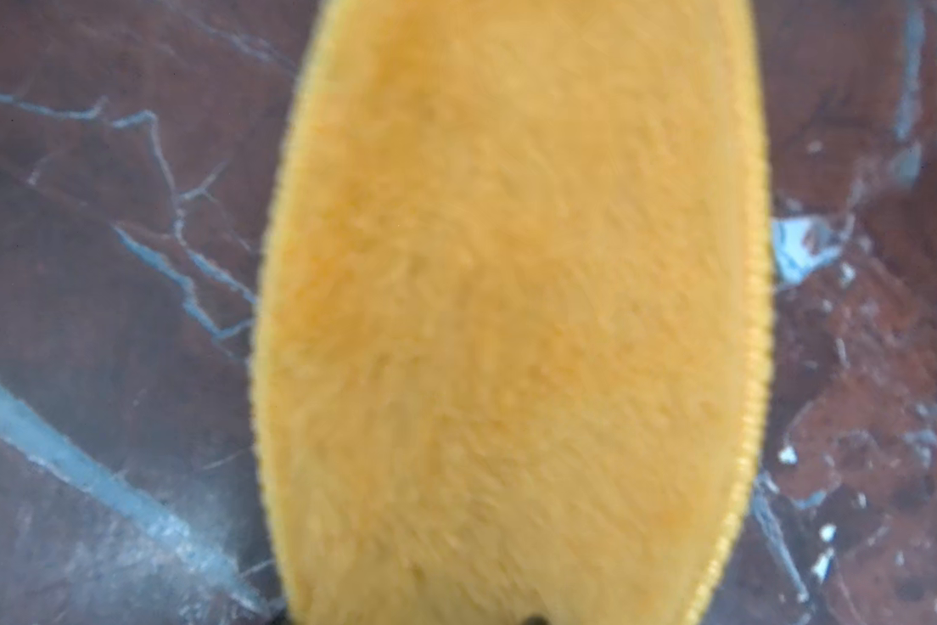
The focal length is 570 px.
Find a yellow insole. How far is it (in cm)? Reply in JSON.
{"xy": [512, 336], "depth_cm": 8.3}
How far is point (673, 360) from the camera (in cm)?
8.5
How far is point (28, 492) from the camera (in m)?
0.092
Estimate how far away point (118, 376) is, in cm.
9.0
